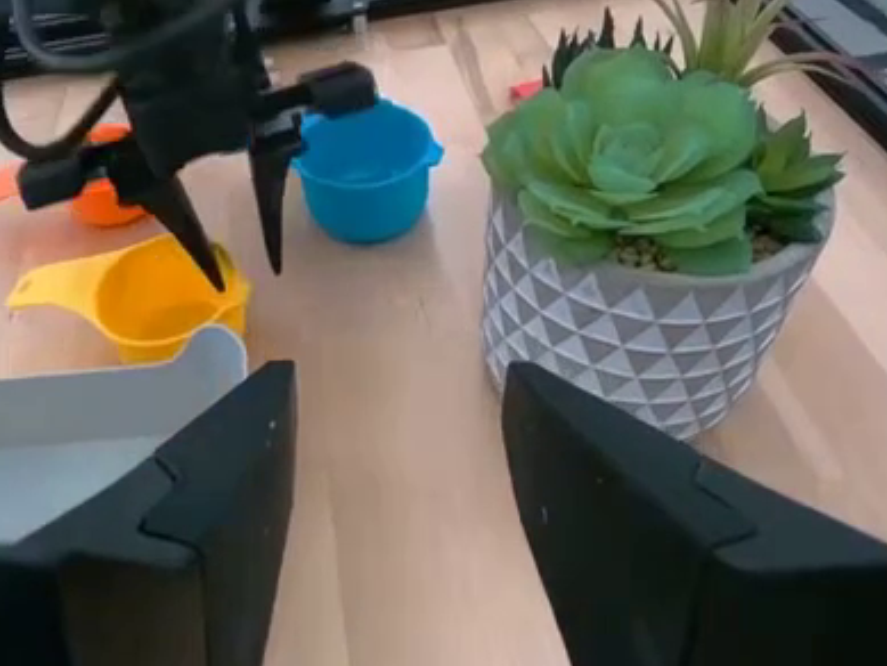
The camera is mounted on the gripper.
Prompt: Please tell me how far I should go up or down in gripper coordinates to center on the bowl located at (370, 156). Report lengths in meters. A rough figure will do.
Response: 0.04 m down

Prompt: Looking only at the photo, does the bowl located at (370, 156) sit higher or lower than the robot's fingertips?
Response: higher

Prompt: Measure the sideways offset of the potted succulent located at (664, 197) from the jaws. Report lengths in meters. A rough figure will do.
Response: 0.10 m right

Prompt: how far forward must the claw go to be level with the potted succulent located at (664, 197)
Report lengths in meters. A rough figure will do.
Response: 0.15 m

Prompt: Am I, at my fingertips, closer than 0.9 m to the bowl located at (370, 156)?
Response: yes

